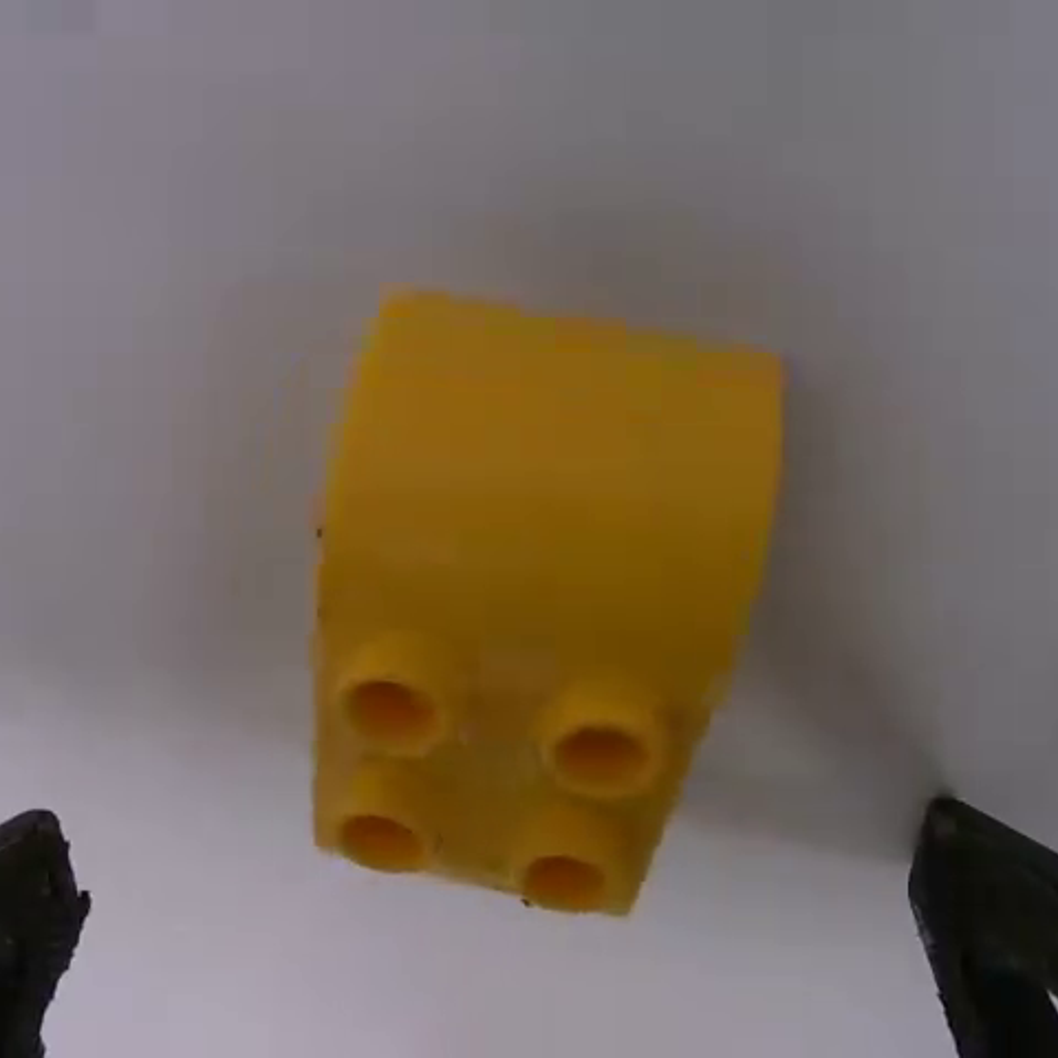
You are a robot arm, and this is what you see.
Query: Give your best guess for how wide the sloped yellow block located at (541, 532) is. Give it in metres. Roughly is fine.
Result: 0.03
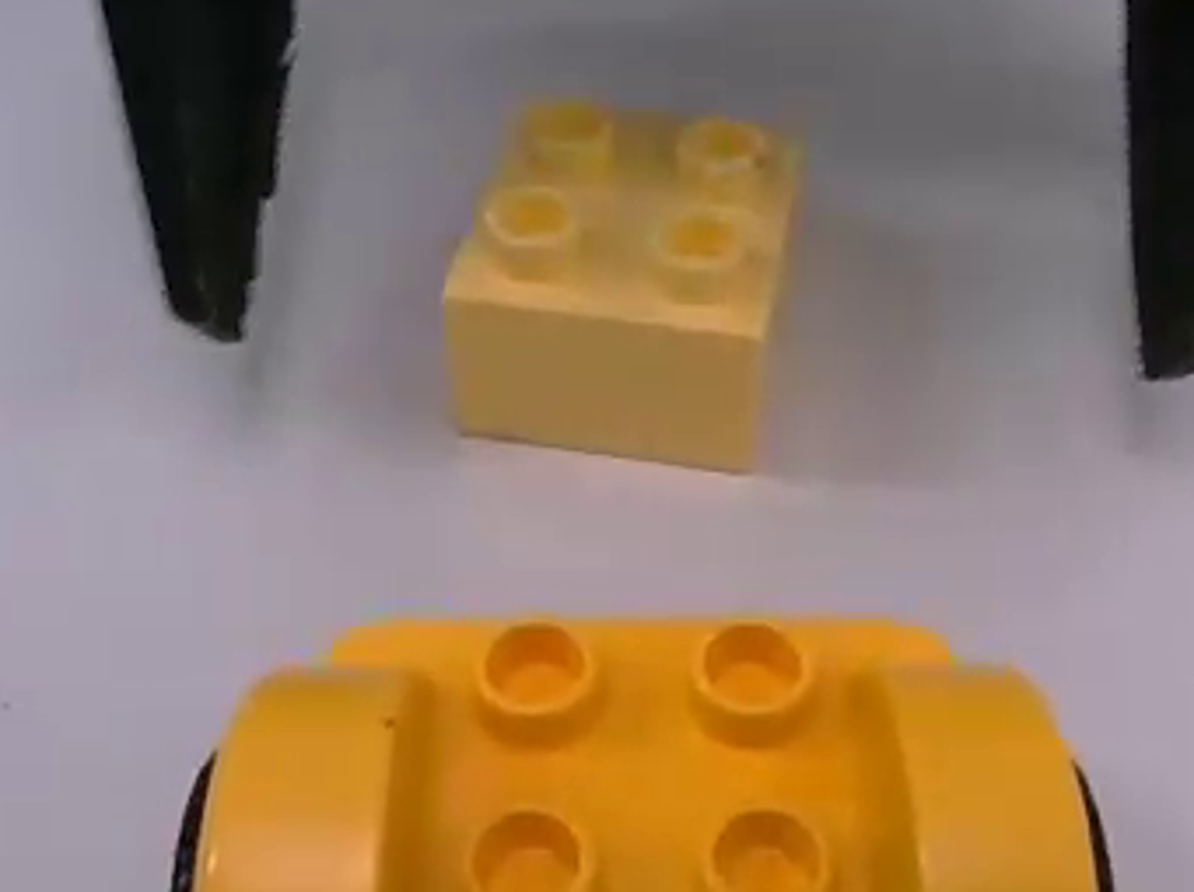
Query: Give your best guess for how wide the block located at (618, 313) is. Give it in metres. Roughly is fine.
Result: 0.03
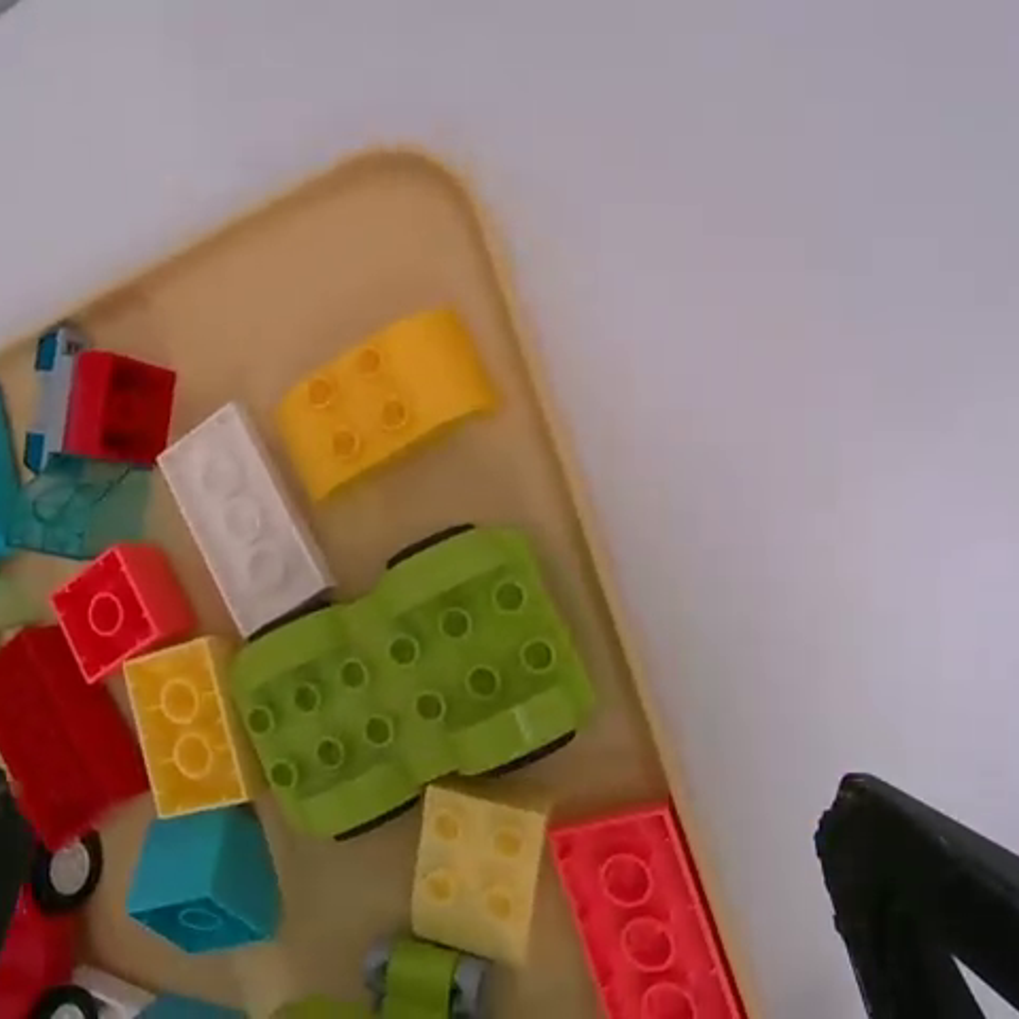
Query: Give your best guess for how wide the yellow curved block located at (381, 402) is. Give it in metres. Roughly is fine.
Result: 0.03
